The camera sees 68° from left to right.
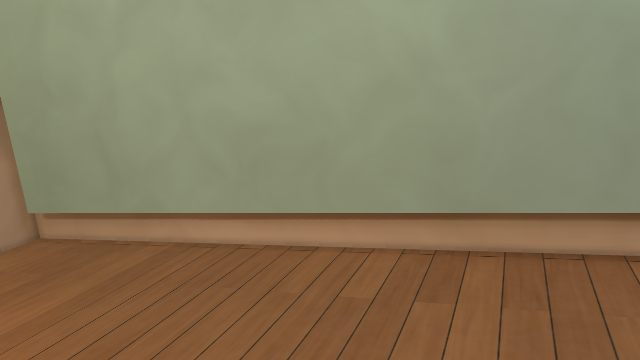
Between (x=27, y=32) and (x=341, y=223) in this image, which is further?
(x=27, y=32)

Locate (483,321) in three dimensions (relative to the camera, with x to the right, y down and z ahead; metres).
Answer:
(0.497, 0.430, 1.441)

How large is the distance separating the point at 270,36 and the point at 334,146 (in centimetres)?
54.3

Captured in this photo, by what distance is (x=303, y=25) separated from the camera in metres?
1.957

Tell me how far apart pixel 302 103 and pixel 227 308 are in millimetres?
893

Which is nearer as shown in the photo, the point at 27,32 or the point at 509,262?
the point at 509,262

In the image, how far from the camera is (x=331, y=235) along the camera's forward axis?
88.46 inches

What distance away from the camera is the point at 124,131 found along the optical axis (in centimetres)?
244.2

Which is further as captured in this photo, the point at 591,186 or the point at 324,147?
the point at 324,147

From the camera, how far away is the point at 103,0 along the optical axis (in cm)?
231.0

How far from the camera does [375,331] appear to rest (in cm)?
145.3

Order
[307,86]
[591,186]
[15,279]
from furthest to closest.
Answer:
[15,279] → [307,86] → [591,186]

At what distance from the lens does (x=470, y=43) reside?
173.3 centimetres

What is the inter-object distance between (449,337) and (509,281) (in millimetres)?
443

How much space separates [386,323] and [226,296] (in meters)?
0.663

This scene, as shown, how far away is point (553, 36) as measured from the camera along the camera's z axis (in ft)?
5.346

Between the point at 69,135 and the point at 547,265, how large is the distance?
2436mm

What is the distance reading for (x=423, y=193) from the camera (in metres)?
1.922

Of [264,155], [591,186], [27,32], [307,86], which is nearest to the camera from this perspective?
[591,186]

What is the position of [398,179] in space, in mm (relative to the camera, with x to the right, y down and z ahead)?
(322, -2, 1949)

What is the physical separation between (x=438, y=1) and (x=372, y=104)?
451 mm

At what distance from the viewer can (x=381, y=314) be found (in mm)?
1554

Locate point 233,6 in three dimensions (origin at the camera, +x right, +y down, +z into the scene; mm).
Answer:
(-375, -752, 2056)
